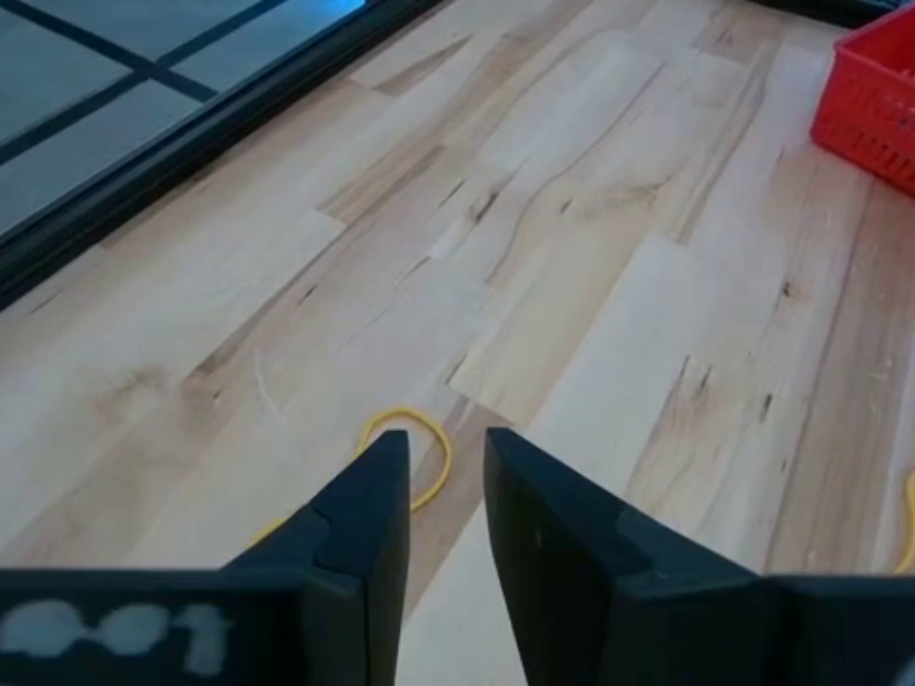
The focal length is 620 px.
Up or down from the gripper's aim in the wrist cam: how far to the small red square plastic bin near (912, 101)?
a: down 0.069 m
b: up 0.069 m
-> b
What's the horizontal offset of the small red square plastic bin near (912, 101) from the tool tip in this view?
a: left 0.268 m
b: right 0.268 m
-> b
If the hand keeps moving straight where it points, how far until the fingertips are level with the small red square plastic bin near (912, 101)?
a: 0.569 m
b: 0.262 m
c: 0.839 m
d: 0.386 m
-> b
